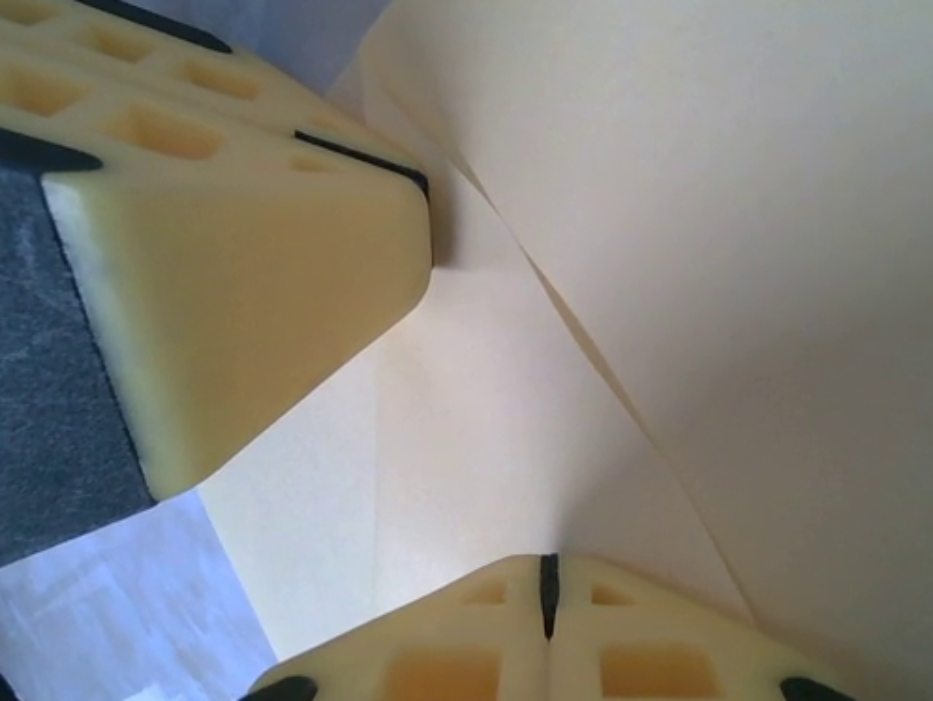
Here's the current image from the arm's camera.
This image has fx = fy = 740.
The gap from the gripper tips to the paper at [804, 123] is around 6.4 cm.
